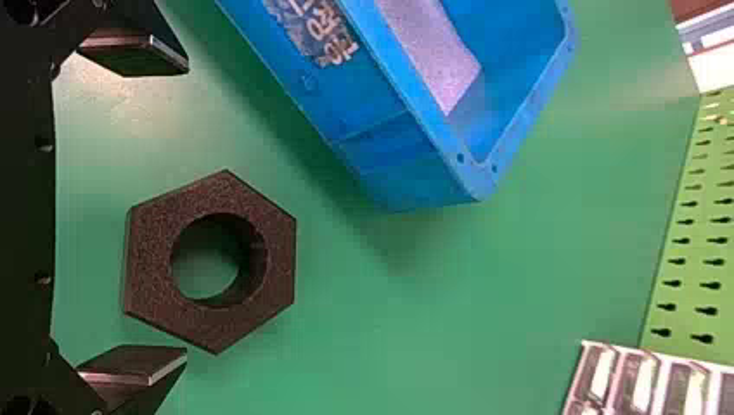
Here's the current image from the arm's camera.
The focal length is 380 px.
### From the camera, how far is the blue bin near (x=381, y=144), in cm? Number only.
25.5

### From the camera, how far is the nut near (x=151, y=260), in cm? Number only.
17.8

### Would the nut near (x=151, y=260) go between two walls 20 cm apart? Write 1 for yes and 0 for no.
1

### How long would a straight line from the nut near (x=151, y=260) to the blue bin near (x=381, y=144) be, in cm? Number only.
15.3

